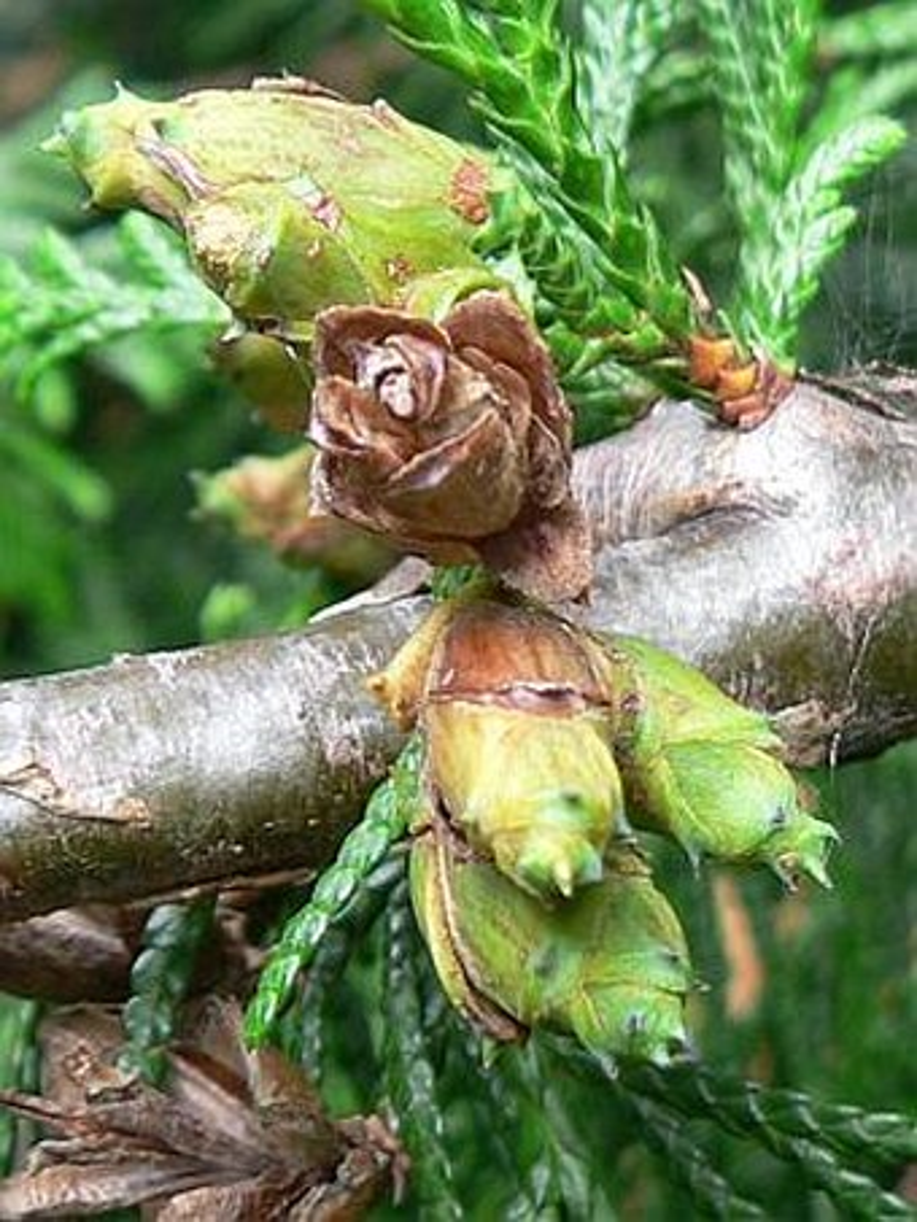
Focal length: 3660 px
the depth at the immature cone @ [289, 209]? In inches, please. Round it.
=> Roughly 7 in.
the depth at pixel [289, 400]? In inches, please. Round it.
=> Roughly 8 in.
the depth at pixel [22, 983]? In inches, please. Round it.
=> Roughly 8 in.
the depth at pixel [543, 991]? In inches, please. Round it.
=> Roughly 6 in.
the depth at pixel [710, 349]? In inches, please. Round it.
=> Roughly 8 in.
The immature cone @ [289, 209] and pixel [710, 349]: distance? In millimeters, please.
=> Around 41 mm, point to point.
